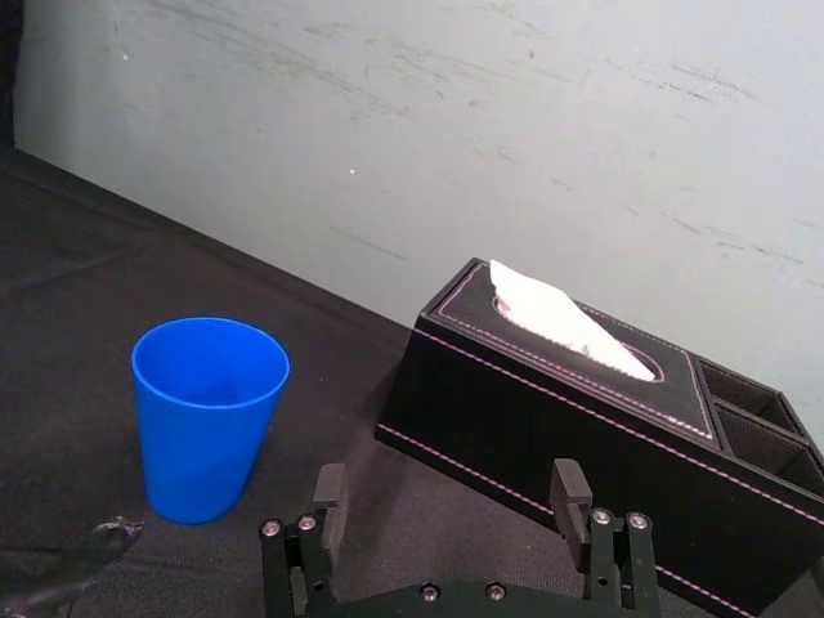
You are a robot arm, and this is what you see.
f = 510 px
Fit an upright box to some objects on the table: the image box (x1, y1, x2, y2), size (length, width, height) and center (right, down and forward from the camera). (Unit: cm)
- blue plastic cup: [131, 317, 290, 524]; [6.3, 6.1, 8.2]; [-9.7, 5.5, 23.5] cm

